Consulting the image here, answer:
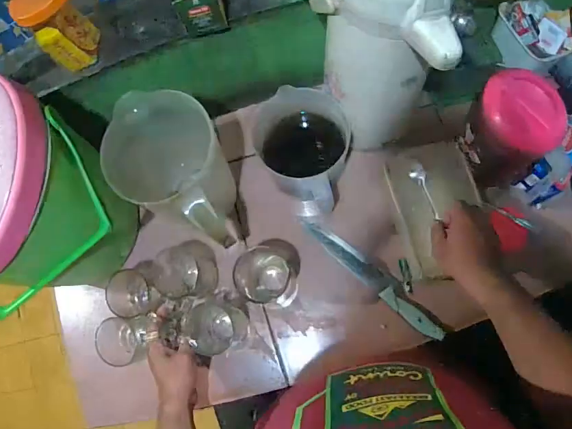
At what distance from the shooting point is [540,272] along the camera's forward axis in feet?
2.33

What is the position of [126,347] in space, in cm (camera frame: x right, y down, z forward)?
(-26.6, 21.7, 63.8)

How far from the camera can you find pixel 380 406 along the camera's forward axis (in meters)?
0.33

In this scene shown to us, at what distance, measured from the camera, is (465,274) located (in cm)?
49.2

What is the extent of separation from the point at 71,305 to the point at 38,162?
1.242 feet

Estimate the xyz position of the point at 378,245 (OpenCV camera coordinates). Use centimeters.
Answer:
(15.9, 5.4, 71.3)

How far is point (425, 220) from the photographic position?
0.59 m

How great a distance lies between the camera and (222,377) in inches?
25.68

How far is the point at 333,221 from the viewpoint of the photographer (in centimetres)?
71.4

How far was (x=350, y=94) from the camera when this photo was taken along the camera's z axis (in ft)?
1.88

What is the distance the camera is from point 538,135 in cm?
47.8

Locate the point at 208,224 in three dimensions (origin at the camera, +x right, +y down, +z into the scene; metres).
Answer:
(-0.094, 0.012, 0.511)

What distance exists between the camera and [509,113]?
489 millimetres
